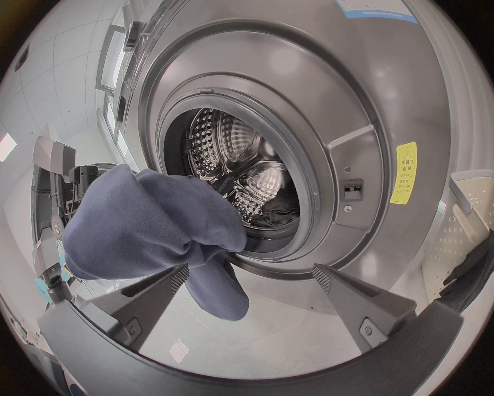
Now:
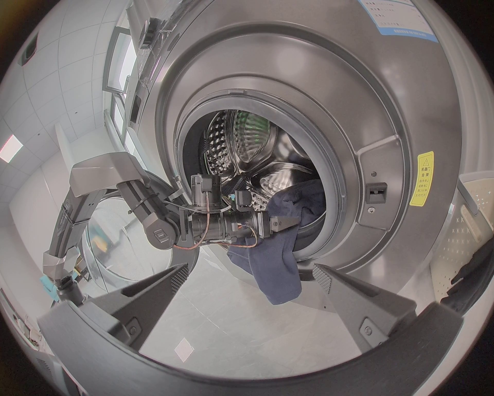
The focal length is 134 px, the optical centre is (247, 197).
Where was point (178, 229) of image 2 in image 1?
moved
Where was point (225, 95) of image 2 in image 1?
[196, 94]
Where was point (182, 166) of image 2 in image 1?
[164, 164]
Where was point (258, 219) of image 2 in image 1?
moved
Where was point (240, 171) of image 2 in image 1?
[228, 170]
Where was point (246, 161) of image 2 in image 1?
[234, 161]
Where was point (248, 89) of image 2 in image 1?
[217, 87]
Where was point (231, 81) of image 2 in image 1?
[202, 80]
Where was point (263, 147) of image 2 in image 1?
[250, 146]
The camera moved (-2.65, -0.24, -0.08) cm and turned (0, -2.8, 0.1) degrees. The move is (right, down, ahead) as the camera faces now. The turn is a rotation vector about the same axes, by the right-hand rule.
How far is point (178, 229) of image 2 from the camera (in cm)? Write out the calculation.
Same point in image 1: it moved, so can't triangulate
Estimated depth ≈ 20.3 cm
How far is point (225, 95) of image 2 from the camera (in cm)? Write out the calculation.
Same point in image 1: (196, 94)
Lens distortion: too large to triangulate
Estimated depth ≈ 12.7 cm
